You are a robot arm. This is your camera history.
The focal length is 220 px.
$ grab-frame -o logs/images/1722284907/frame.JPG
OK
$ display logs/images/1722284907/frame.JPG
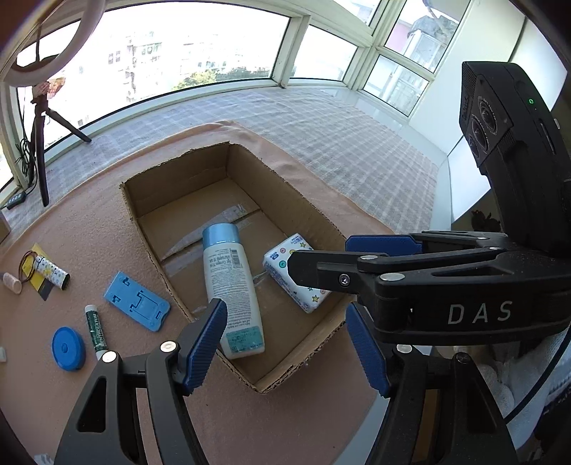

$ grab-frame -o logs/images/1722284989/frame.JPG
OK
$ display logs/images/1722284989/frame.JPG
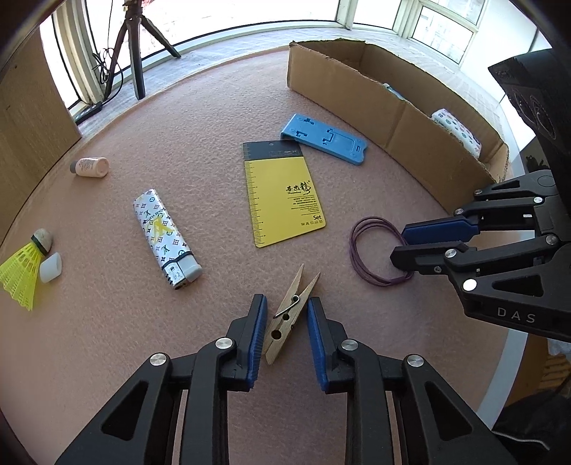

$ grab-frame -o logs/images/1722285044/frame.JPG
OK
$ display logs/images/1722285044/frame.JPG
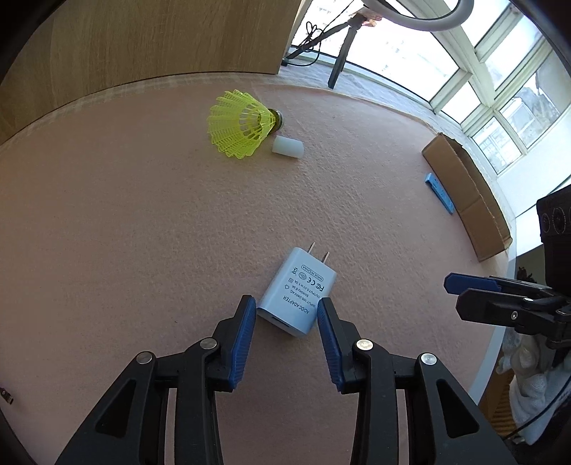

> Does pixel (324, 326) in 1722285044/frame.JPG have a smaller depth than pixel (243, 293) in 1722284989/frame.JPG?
Yes
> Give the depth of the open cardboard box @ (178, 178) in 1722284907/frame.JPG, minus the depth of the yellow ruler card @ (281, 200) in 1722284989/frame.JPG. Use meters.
0.111
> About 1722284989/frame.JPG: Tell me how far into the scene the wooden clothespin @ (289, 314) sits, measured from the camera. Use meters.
0.125
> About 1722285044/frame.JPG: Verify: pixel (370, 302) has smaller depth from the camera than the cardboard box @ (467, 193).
Yes
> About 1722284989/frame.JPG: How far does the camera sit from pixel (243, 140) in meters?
0.182
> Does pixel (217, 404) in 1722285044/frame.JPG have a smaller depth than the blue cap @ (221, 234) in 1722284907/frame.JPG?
Yes
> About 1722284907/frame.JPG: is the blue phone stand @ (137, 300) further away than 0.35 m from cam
No
